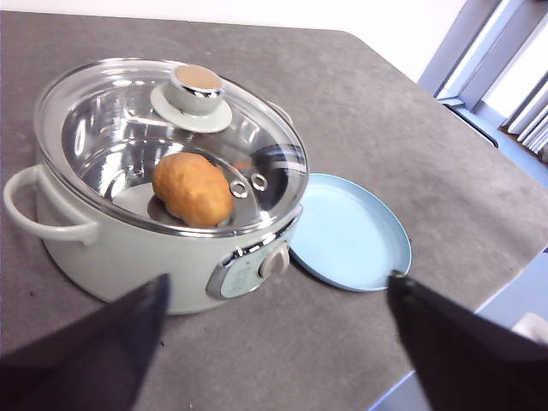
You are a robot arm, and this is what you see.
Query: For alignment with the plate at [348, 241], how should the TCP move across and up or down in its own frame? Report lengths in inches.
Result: right: 3.7 inches, down: 6.2 inches
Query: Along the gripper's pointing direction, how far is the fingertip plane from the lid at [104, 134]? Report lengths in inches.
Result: 10.6 inches
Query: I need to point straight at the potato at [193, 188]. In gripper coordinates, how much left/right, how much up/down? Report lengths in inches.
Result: left: 3.2 inches, down: 1.5 inches
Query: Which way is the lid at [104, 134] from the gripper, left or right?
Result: left
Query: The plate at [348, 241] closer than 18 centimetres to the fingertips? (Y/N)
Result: N
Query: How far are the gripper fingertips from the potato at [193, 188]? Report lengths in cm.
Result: 24.5 centimetres
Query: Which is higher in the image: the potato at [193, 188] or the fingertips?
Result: the potato at [193, 188]
